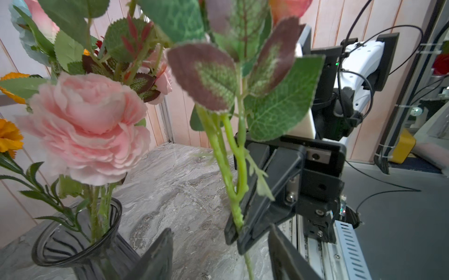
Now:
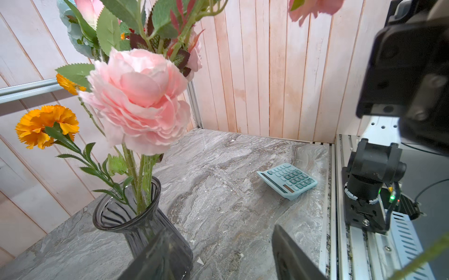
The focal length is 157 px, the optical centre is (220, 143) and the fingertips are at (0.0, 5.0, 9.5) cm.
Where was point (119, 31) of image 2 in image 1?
[82, 47]
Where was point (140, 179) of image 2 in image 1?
[96, 202]
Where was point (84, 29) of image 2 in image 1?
[38, 40]
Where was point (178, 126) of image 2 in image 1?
[133, 154]
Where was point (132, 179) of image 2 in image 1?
[88, 202]
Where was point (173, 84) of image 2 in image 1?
[130, 112]
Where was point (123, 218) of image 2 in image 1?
[74, 248]
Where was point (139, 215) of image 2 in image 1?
[94, 244]
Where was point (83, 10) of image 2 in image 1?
[39, 22]
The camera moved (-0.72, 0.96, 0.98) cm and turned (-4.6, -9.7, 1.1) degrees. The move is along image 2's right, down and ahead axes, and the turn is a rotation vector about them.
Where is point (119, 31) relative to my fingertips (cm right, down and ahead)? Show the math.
Same point in image 1: (82, 47)
Lens distortion: small, but non-square pixels can throw off triangulation
Estimated depth: about 15.7 cm
Right of the camera: about -10.1 cm
Down from the camera: about -10.5 cm
Offset = (right, down, depth) - fingertips = (-10.1, -10.5, 15.7) - (0.0, 5.0, 9.5) = (-10.1, -15.5, 6.2) cm
If I closed now, would that point be between the fingertips? no
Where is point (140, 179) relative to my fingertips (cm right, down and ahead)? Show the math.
Same point in image 1: (96, 202)
Lens distortion: small
Without the rotation = (96, 202) rotated by (4.6, 9.7, -1.1) degrees = (138, 185)
Disparity in y = 185 - 179 = 6 px, too small to triangulate
Estimated depth: about 20.9 cm
Right of the camera: about -10.7 cm
Down from the camera: about 4.5 cm
Offset = (right, down, depth) - fingertips = (-10.7, 4.5, 20.9) - (0.0, 5.0, 9.5) = (-10.7, -0.5, 11.4) cm
If I closed now, would that point be between the fingertips? no
